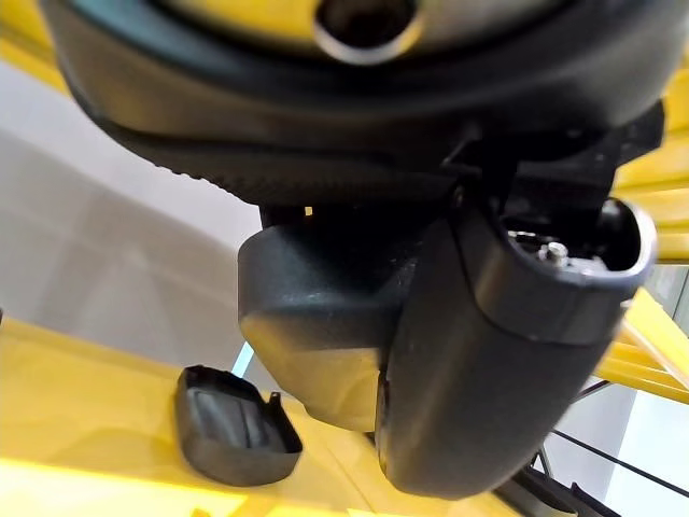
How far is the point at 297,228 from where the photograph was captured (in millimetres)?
104

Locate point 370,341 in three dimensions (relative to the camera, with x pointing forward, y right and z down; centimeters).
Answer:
(9.3, 0.3, 2.0)

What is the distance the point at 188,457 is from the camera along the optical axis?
1.039ft

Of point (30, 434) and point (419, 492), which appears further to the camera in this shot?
point (30, 434)

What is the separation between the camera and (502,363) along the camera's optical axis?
0.211 feet

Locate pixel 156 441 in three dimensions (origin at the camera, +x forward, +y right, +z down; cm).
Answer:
(33.8, -20.9, 17.6)

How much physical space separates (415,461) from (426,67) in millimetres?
93

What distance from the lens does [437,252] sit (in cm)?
6.9

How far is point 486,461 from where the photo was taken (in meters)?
0.084

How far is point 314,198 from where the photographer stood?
0.240ft

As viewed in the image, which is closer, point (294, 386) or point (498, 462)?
point (498, 462)

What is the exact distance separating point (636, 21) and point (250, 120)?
0.056 metres

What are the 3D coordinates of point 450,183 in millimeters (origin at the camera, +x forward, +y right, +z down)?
(62, 17, -16)

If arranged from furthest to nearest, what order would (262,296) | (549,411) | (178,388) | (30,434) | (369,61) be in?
1. (178,388)
2. (30,434)
3. (262,296)
4. (549,411)
5. (369,61)

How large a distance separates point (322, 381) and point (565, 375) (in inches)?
2.82

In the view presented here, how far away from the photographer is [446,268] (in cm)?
6.6

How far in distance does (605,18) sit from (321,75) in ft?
0.126

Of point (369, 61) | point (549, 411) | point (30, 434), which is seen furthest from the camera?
point (30, 434)

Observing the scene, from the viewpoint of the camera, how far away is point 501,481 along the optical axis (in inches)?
3.74

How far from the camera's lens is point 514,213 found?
0.197 ft

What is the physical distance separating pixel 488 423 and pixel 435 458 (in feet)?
0.070

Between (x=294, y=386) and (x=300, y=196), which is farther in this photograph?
(x=294, y=386)

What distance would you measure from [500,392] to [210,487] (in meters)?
0.342
